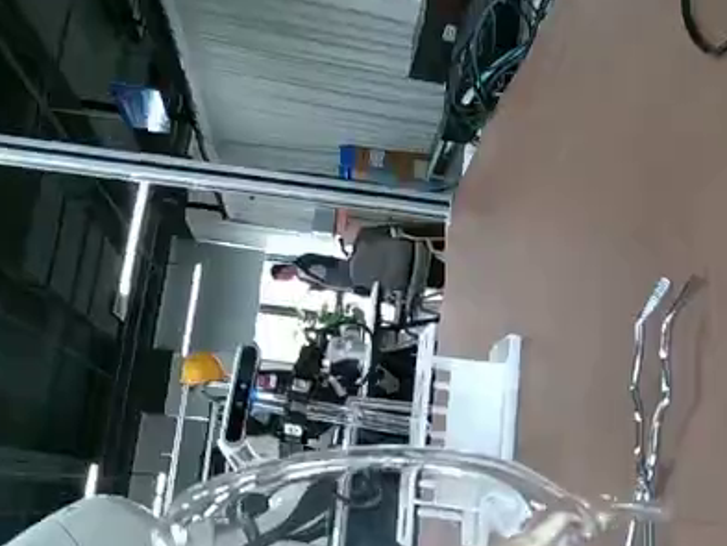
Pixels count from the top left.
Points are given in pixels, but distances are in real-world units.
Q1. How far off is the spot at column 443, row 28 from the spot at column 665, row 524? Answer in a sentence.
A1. Between the spot at column 665, row 524 and the spot at column 443, row 28, the distance is 0.994 m.

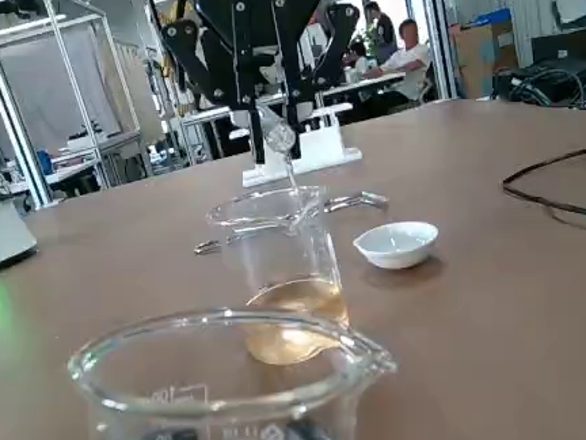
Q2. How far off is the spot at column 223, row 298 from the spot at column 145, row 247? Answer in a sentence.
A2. Between the spot at column 145, row 247 and the spot at column 223, row 298, the distance is 0.275 m.

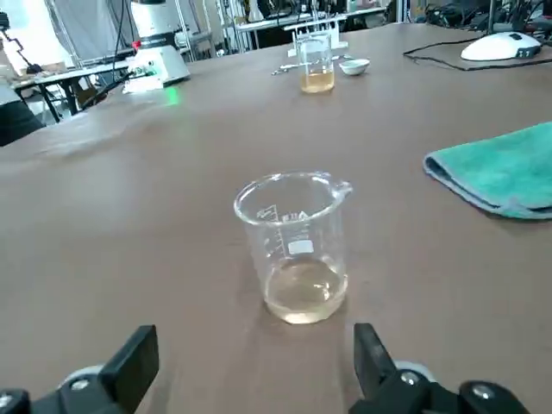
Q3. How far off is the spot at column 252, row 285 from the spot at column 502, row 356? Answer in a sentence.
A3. Between the spot at column 502, row 356 and the spot at column 252, row 285, the distance is 0.145 m.

